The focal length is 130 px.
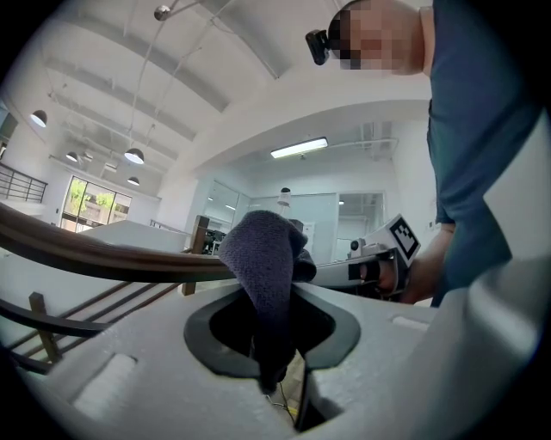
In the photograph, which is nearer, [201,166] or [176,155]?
[201,166]

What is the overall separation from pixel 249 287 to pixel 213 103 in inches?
137.59

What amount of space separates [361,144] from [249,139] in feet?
8.357

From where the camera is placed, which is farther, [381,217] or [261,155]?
[261,155]

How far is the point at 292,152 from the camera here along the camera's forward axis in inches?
97.42

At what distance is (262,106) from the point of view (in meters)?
1.442

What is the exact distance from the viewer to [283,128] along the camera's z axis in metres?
1.142

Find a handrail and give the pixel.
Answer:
(95,256)

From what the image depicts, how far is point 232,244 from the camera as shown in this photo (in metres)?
0.083

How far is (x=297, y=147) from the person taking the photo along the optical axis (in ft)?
7.590

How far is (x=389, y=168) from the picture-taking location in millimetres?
2143

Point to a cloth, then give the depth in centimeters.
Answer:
(265, 275), 8.2 centimeters

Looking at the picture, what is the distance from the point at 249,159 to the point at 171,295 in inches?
137.46

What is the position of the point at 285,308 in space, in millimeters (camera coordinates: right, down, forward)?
(8, 68, 87)

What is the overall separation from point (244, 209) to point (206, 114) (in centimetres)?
273.9

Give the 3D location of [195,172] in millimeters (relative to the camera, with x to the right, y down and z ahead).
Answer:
(-1562, -926, 2284)

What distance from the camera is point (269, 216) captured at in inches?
3.74

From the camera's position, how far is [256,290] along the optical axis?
81 mm

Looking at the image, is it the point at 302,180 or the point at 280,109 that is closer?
the point at 280,109
